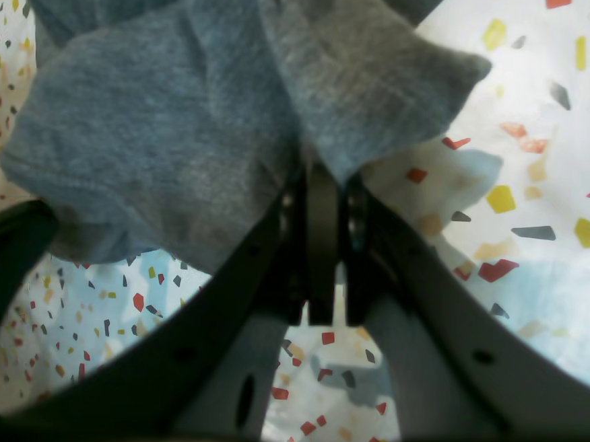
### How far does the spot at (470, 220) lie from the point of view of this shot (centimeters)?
16.3 cm.

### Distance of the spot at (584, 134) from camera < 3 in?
Nope.

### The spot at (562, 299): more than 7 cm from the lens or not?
Yep.

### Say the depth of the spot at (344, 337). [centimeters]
20.3 cm.

